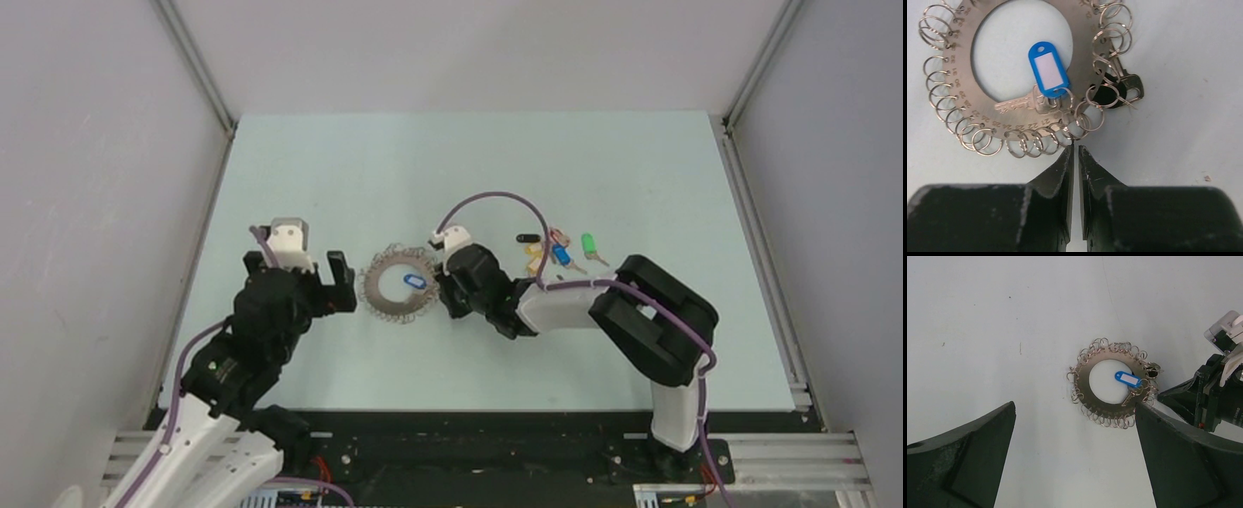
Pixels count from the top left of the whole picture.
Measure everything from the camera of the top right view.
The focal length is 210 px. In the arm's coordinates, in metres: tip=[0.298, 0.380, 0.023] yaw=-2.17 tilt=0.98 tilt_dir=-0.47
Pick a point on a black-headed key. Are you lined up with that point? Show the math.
Black-headed key: at (1109, 94)
Going straight down, the gripper lands at: (1077, 150)
Error right in the picture ≈ 0.025 m
Error up in the picture ≈ 0.041 m
Picture right, in the arm's axes = (cos(yaw), sin(yaw)) = (cos(-2.17), sin(-2.17)) = (-0.564, -0.826)
Picture up, in the arm's axes = (-sin(yaw), cos(yaw)) = (0.826, -0.564)
Move = error right * picture right + error up * picture up = 0.025 * (-0.564, -0.826) + 0.041 * (0.826, -0.564) = (0.020, -0.044) m
Target = tip + move = (0.298, 0.380) + (0.020, -0.044) = (0.318, 0.336) m
Length of the move = sqrt(0.020^2 + (-0.044)^2) = 0.048 m
Lined up (within 0.02 m)? 0.048 >= 0.02, so no
